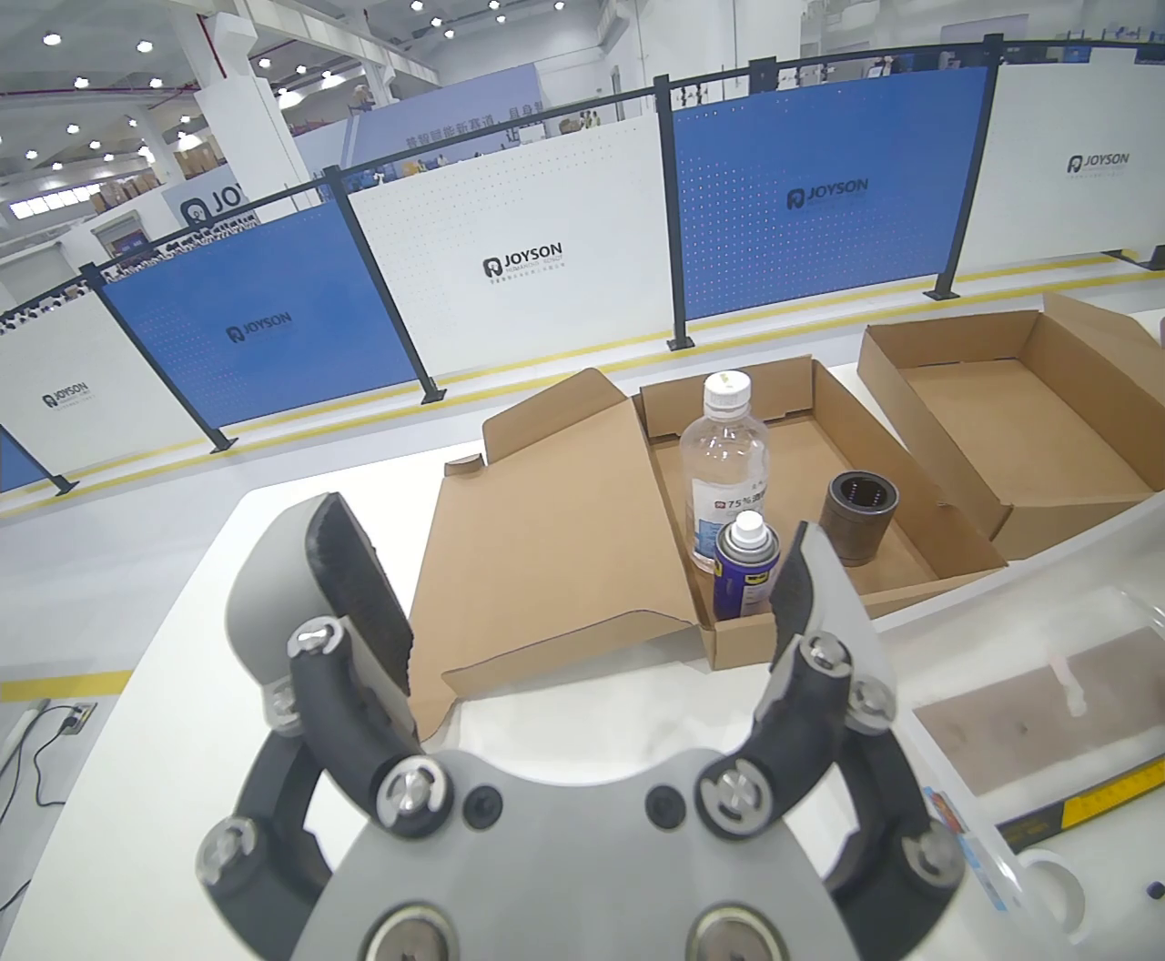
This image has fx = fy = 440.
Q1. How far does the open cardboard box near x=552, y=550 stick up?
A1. about 87 millimetres

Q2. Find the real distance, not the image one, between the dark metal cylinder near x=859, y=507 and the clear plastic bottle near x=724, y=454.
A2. about 124 millimetres

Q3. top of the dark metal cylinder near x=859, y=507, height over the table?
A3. about 70 millimetres

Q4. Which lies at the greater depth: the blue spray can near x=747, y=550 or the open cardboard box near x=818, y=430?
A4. the open cardboard box

